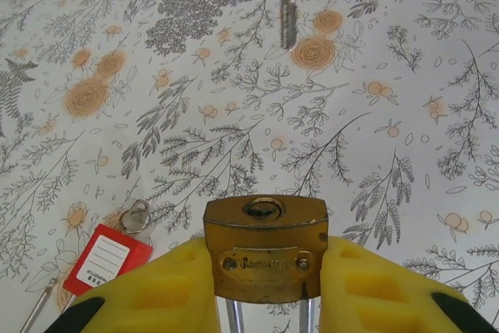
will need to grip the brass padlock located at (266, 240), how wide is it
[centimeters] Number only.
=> 2.9
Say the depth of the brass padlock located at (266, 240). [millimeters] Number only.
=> 81
